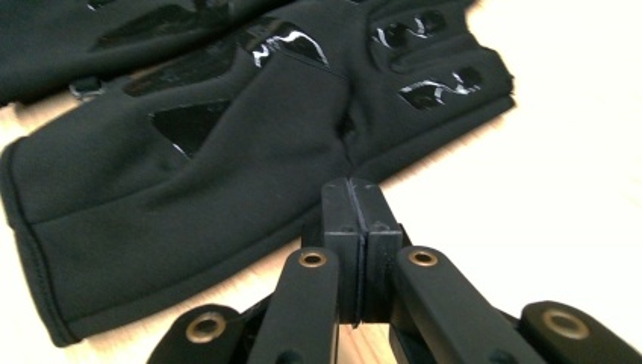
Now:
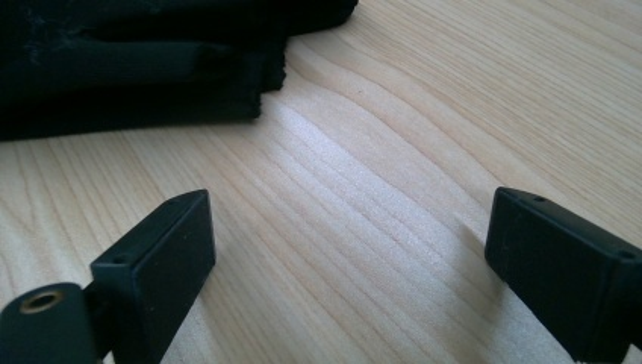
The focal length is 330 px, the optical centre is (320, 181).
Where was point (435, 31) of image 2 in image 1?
out of view
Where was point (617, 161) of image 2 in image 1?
out of view
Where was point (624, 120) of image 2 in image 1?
out of view
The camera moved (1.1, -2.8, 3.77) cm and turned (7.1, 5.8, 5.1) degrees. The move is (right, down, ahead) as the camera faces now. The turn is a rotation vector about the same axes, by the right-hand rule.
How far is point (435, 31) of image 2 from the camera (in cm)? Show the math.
In image 1: out of view, so can't triangulate
Depth by eye: about 15.0 cm
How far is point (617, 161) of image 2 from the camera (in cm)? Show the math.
In image 1: out of view, so can't triangulate
Depth by eye: about 11.7 cm
